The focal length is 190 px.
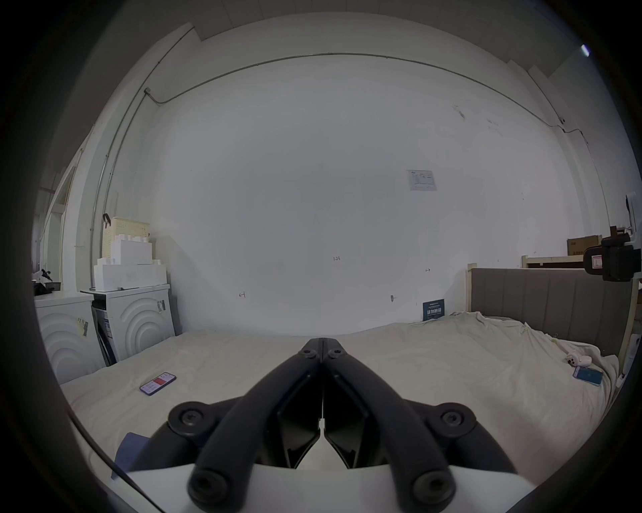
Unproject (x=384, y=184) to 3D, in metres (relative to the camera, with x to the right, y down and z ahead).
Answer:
(0.422, -0.488, 1.178)

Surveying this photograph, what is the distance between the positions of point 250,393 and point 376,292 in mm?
1175

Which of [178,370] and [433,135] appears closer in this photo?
[178,370]

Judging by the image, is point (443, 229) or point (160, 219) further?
point (160, 219)

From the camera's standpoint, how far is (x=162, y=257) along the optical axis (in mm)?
1227

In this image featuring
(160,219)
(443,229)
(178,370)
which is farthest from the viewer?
(160,219)

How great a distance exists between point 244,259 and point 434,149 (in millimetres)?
1654

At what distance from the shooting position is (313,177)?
1.19 metres

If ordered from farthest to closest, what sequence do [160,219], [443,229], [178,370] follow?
[160,219]
[443,229]
[178,370]

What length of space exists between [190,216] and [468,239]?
2131mm

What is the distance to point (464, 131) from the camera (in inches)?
46.04

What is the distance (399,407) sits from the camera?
4.8 centimetres

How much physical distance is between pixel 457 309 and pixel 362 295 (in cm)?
75.4

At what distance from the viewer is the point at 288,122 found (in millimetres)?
1213

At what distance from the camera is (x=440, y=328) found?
2.878 ft

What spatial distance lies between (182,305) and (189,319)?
0.13 m

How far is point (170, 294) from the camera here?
1.22 meters

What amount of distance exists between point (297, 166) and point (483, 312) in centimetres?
155.7

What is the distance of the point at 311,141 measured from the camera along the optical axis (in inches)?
47.34

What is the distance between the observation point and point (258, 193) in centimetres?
120.4

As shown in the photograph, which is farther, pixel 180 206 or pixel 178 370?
pixel 180 206

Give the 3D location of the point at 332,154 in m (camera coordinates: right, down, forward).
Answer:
(0.074, -0.715, 1.195)

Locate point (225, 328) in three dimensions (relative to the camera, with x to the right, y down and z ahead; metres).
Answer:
(-0.690, 0.515, 1.183)
